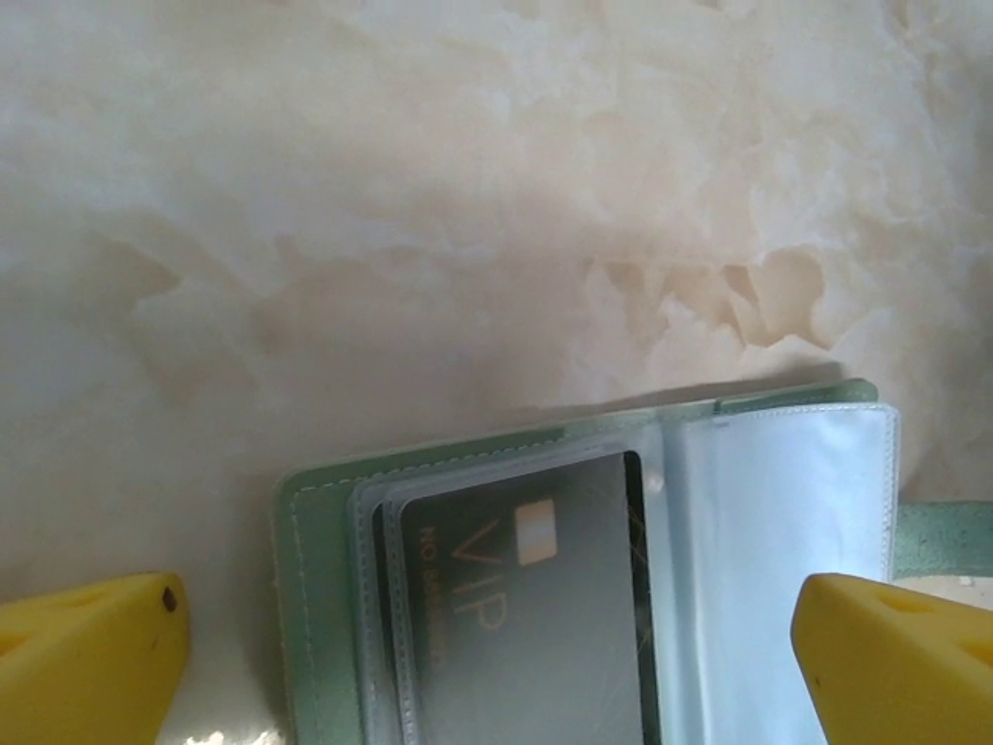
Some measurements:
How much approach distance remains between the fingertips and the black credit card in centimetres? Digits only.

2

